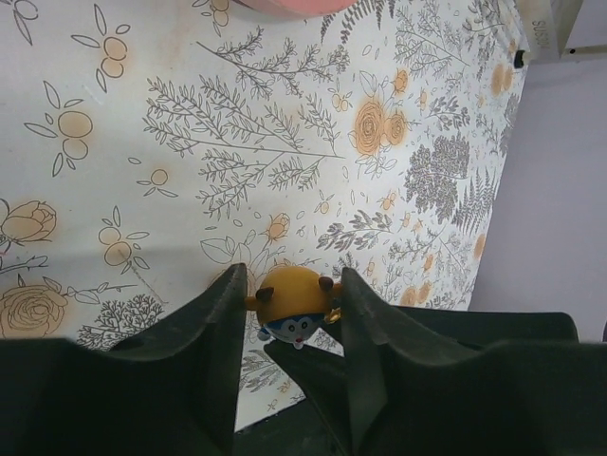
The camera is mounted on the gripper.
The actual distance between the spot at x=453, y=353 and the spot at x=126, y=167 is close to 15.9 centimetres.
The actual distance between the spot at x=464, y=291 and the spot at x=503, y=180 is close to 19.4 centimetres.
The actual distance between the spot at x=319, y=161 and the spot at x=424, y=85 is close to 15.5 centimetres.
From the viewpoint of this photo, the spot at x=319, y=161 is 26.5 centimetres away.
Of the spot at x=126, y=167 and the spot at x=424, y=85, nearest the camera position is the spot at x=126, y=167.
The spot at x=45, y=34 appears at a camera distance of 13.9 centimetres.
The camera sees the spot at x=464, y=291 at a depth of 56.5 centimetres.
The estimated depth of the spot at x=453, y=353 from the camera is 6.6 centimetres.
